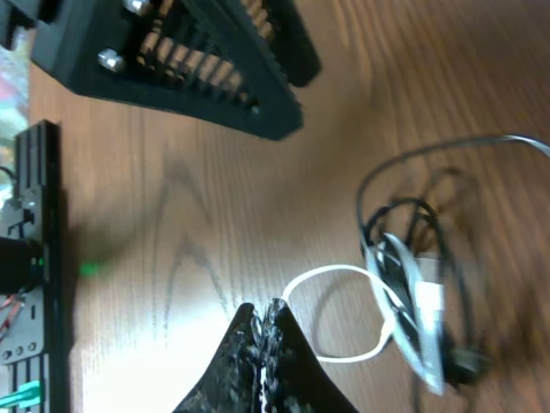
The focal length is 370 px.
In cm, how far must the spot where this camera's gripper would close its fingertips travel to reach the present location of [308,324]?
22.8

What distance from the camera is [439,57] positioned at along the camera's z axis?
0.34 meters

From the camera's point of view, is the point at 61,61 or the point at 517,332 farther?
the point at 517,332

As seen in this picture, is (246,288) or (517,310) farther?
(246,288)

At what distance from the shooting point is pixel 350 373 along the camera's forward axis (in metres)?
0.29

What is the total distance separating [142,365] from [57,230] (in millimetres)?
203

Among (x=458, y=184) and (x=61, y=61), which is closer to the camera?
(x=61, y=61)

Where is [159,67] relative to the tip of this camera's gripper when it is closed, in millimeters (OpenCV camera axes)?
(-33, -82, 30)

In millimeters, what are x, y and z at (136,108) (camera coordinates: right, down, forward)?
(-172, -122, 451)

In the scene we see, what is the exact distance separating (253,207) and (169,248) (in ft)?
0.33

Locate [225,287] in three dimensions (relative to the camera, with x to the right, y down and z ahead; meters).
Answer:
(-0.047, 0.076, 0.347)

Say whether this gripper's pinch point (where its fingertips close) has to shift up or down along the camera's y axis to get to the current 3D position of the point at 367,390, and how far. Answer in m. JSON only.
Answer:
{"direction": "down", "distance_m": 0.104}

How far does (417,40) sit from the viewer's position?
0.35 meters

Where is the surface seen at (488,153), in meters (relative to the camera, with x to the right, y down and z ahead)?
(0.167, -0.042, 0.300)

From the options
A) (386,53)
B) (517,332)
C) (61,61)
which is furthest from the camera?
(386,53)

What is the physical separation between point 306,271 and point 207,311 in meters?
0.10

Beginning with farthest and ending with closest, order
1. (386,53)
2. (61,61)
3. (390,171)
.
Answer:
(386,53), (390,171), (61,61)

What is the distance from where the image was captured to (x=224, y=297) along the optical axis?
0.34 meters

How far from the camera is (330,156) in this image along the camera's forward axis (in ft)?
1.13

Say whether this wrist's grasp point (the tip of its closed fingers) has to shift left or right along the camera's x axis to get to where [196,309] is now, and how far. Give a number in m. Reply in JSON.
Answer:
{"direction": "left", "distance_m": 0.069}

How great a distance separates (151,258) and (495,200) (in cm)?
31.6

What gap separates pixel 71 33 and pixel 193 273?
282 mm

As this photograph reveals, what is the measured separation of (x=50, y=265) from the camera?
16.20 inches

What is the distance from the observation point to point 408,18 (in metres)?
0.35

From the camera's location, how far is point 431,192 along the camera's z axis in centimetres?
30.6

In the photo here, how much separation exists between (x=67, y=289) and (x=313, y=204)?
30.0 centimetres

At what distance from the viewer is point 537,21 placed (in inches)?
12.36
